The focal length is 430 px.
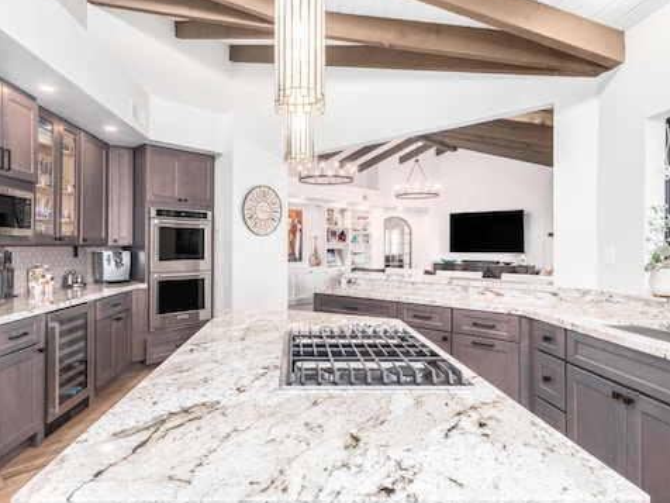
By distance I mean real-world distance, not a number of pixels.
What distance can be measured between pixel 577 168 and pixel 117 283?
13.0 feet

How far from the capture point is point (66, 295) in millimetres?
3132

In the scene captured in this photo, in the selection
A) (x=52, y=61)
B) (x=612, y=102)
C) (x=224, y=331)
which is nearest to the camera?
(x=224, y=331)

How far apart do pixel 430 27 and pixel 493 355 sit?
2347 millimetres

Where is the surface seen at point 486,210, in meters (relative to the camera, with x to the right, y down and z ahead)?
(3.41, -0.94, 10.04)

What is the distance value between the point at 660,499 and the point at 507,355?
3.89 feet

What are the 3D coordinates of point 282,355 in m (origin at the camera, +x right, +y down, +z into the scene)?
(-0.18, 0.36, 1.49)

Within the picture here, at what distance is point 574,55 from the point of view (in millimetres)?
2945

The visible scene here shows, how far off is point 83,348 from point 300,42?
9.03 ft

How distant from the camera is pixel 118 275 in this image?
407 cm

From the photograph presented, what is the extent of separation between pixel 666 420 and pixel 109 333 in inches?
140

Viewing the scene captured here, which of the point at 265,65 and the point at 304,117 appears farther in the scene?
the point at 265,65

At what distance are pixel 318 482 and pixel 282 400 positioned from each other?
367 mm

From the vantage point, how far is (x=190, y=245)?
14.7ft

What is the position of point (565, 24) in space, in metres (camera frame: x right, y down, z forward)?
(1.38, -1.37, 2.64)

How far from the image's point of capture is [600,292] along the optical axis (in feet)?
9.74

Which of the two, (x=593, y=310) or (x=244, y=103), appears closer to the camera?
(x=593, y=310)

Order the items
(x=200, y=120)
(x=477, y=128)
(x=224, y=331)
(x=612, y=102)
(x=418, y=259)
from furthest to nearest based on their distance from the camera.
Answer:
(x=418, y=259) > (x=477, y=128) > (x=200, y=120) > (x=612, y=102) > (x=224, y=331)

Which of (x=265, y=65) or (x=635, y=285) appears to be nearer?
(x=635, y=285)

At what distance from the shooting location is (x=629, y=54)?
2812 millimetres

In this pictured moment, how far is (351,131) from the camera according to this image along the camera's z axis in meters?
4.57

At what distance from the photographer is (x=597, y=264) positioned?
311 cm

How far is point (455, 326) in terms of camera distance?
323 cm
